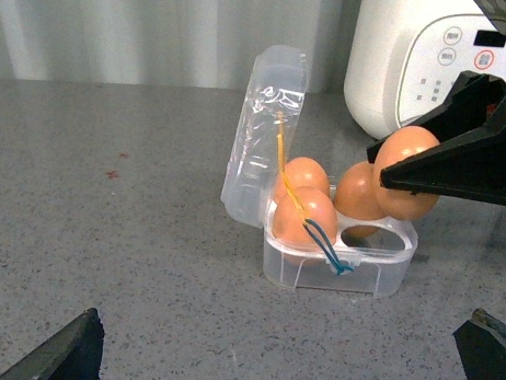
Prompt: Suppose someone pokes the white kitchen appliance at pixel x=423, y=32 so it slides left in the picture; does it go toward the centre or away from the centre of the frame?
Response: toward the centre

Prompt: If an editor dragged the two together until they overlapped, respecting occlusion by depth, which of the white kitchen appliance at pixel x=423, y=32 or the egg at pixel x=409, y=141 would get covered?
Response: the white kitchen appliance

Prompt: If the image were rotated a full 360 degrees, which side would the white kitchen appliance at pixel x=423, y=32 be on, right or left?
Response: right

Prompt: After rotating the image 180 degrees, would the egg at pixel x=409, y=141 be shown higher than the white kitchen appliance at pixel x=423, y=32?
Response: yes

